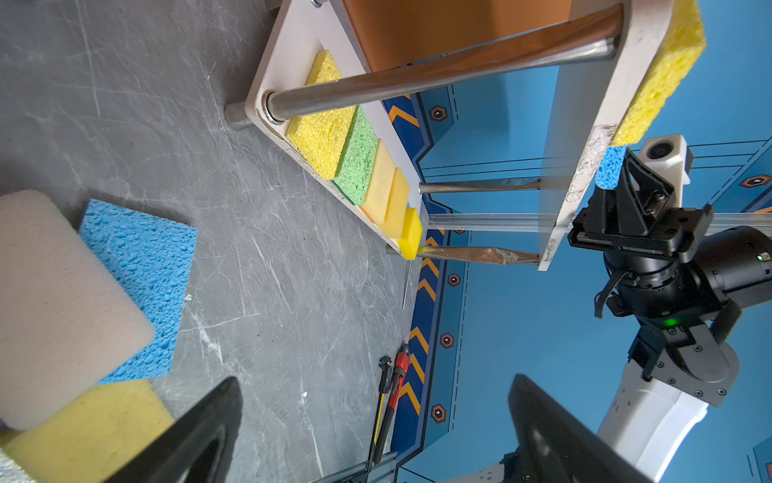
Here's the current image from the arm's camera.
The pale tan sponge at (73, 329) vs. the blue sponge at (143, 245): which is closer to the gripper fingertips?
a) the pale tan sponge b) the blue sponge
a
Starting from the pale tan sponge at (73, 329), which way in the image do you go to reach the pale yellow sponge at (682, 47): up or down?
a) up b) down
a
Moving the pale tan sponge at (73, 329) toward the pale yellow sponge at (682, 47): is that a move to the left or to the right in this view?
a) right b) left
a
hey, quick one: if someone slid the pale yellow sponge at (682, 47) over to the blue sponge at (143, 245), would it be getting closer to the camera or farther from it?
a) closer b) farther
b
